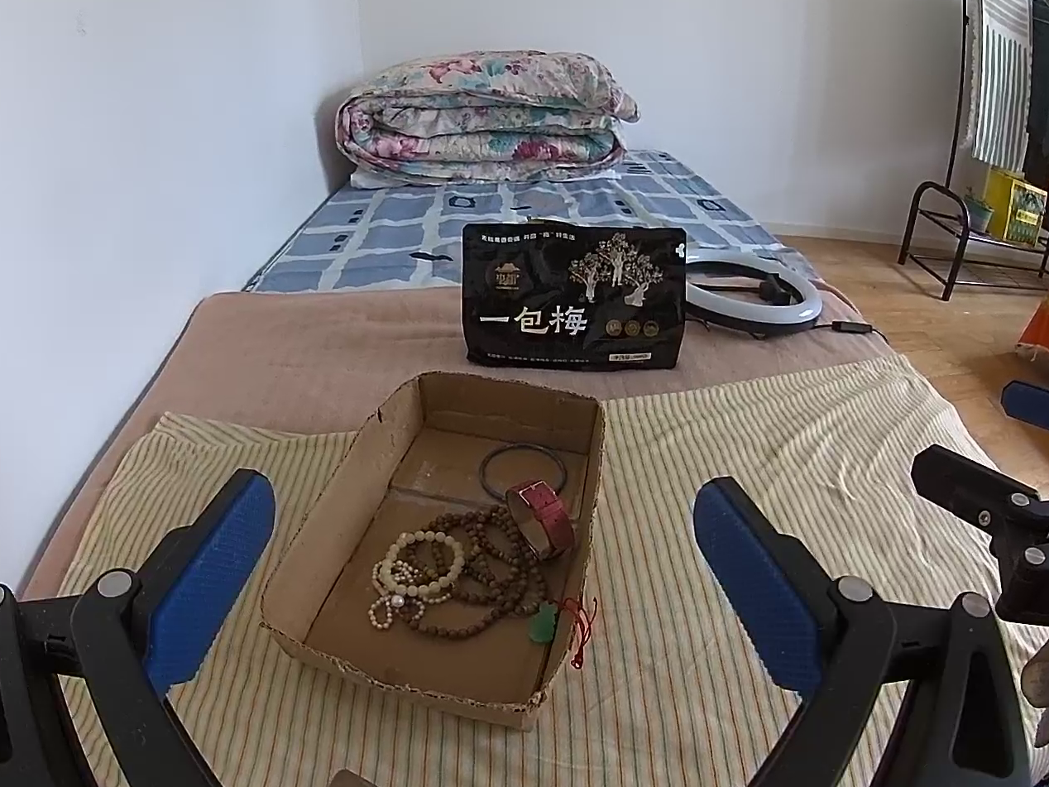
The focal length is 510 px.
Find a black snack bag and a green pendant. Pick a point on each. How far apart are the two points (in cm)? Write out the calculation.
Black snack bag: at (575, 298), depth ≈ 52.5 cm
Green pendant: at (544, 623), depth ≈ 28.6 cm
Difference in the image plane ≈ 22.9 cm
Depth difference = 52.5 − 28.6 = 23.9 cm
Straight-line distance = √(difference in the image plane² + depth difference²) = √(22.9² + 23.9²) = 33.1 cm
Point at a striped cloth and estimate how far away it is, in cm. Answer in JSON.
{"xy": [659, 583], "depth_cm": 31.3}
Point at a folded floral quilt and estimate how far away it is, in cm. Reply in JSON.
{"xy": [486, 117], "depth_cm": 116.3}
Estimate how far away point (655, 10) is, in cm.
138.4
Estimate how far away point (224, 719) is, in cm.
22.4
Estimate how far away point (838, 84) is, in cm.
143.1
